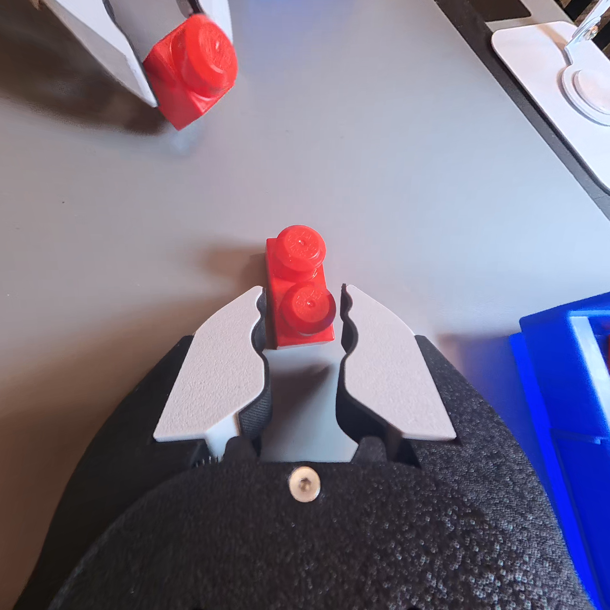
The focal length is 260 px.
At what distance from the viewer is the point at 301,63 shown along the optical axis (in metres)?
0.221

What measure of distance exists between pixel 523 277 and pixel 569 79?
0.258m

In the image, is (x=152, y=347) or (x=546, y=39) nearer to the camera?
(x=152, y=347)

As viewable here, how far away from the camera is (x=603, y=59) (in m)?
0.306

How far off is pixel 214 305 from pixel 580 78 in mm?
440

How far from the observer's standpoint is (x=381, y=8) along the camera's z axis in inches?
10.39

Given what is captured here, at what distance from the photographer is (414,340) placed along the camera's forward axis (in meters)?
0.091

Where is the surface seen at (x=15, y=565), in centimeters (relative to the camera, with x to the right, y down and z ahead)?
(-12.2, 11.0, 10.8)

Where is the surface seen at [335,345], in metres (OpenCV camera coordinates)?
(0.019, 0.025, 0.160)

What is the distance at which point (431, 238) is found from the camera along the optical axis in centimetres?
19.6

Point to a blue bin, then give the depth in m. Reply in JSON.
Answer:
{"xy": [561, 412], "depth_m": 0.135}

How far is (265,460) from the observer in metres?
0.136

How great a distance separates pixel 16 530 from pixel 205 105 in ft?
0.728

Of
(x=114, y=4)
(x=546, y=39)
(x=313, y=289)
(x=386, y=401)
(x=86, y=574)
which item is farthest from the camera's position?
(x=546, y=39)

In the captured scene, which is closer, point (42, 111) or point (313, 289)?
point (313, 289)

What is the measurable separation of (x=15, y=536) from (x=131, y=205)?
6.70 inches

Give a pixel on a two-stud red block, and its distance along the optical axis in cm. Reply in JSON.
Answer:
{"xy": [298, 294], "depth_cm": 12.3}

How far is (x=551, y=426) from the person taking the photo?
0.142 meters

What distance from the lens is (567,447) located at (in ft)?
0.434
